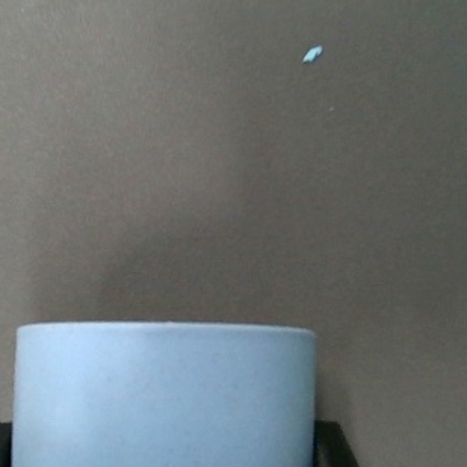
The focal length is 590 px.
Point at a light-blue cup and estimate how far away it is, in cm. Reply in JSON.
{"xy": [163, 446], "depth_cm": 11.1}
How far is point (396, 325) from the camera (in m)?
0.20
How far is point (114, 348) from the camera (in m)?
0.11
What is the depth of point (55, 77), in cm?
20.9
